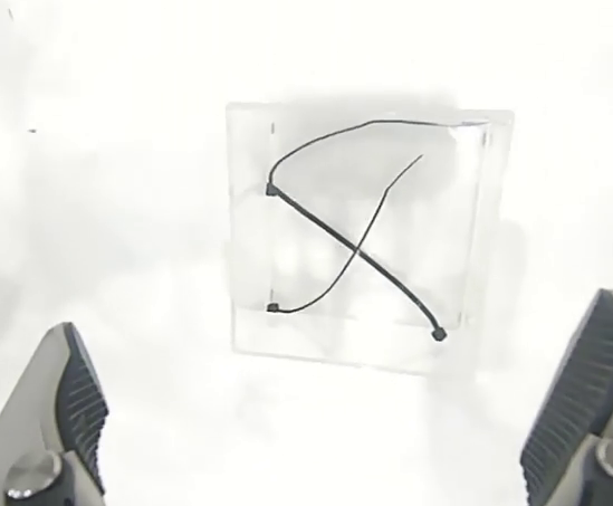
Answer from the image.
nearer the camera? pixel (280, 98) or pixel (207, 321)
pixel (280, 98)
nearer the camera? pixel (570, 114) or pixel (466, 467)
pixel (570, 114)
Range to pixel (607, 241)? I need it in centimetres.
about 19.0 centimetres
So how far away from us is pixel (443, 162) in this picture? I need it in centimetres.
about 19.8 centimetres
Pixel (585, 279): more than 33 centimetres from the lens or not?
no
